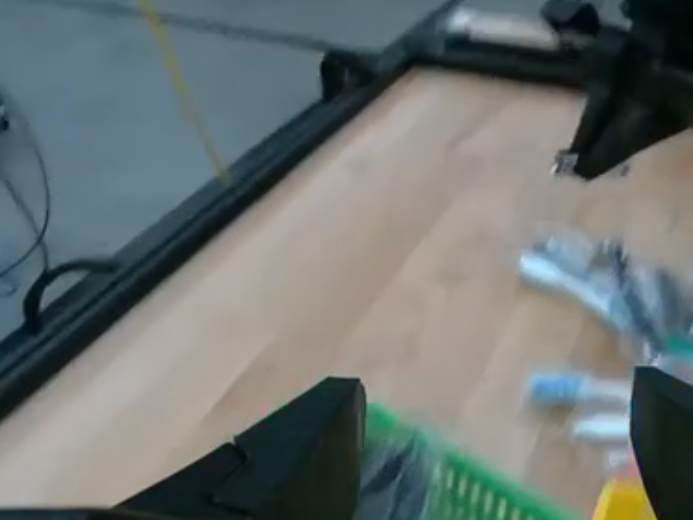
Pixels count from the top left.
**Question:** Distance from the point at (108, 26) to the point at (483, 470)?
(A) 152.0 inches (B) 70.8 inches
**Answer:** (A)

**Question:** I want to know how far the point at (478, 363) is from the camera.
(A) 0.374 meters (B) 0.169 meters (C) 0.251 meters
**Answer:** (A)

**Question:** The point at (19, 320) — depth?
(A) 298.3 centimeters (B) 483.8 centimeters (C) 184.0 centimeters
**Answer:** (C)

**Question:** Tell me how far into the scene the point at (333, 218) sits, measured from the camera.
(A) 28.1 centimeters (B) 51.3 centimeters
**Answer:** (B)

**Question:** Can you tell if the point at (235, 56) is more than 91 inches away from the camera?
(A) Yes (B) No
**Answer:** (A)

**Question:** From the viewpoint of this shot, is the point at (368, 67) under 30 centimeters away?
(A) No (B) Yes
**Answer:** (A)

